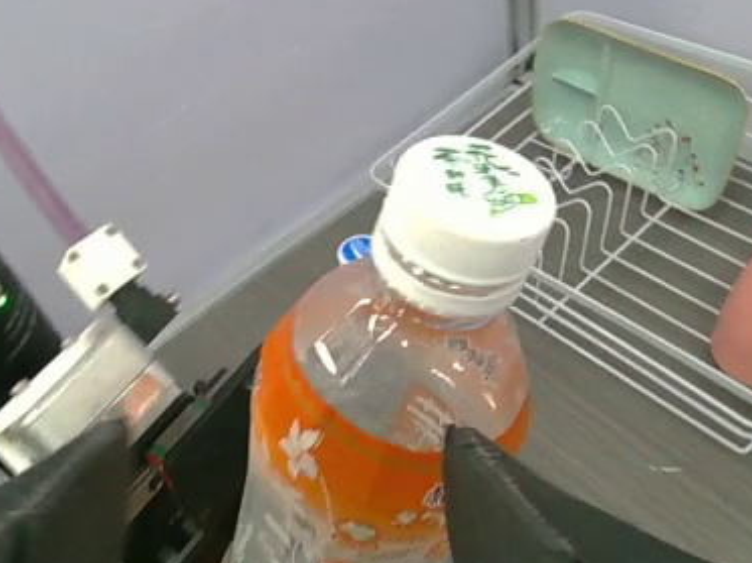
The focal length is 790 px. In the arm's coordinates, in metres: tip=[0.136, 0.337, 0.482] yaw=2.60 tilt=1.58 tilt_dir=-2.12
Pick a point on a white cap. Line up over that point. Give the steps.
White cap: at (466, 216)
Going straight down, the gripper lands at: (330, 540)
Offset right in the picture ≈ 0.039 m
Offset up in the picture ≈ 0.018 m
Picture right, in the arm's axes = (cos(yaw), sin(yaw)) = (cos(2.60), sin(2.60)) = (-0.857, 0.516)
Picture up, in the arm's axes = (-sin(yaw), cos(yaw)) = (-0.516, -0.857)
Move = offset right × picture right + offset up × picture up = 0.039 × (-0.857, 0.516) + 0.018 × (-0.516, -0.857) = (-0.043, 0.005) m
Goal = tip + move = (0.136, 0.337) + (-0.043, 0.005) = (0.093, 0.342) m
Distance to move = √((-0.043)² + 0.005²) = 0.043 m
Lined up to begin with (within 0.02 m)? 0.043 ≥ 0.02, so no
